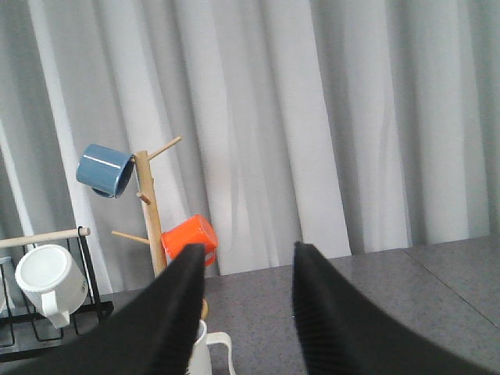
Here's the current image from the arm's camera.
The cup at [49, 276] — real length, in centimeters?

Around 11.4 centimetres.

